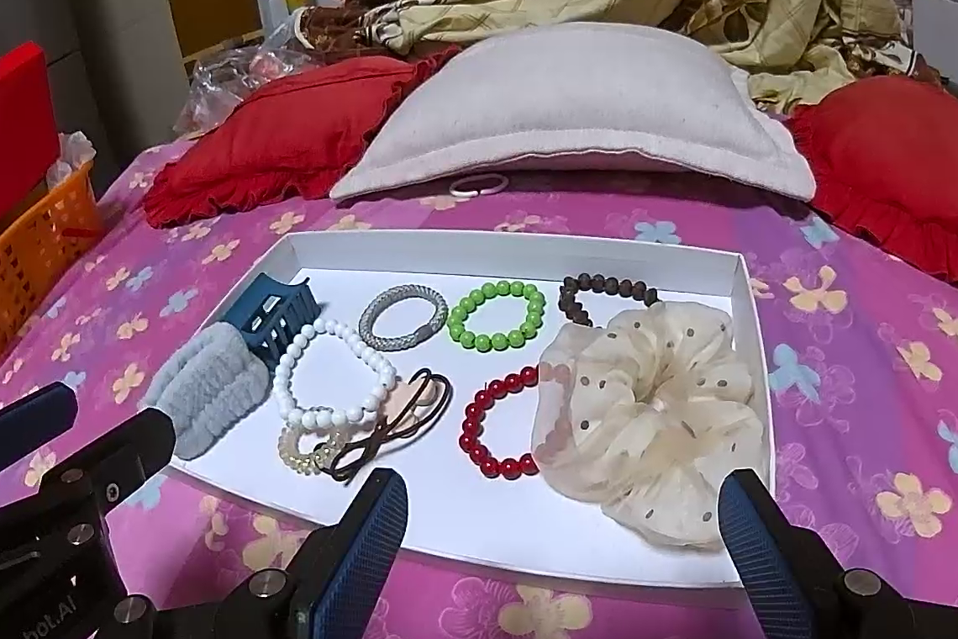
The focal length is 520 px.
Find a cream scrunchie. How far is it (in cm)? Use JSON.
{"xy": [645, 416], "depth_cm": 22.3}
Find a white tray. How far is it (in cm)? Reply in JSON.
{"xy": [524, 530], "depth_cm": 21.9}
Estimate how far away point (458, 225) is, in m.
0.413
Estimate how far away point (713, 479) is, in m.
0.199
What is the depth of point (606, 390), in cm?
22.9
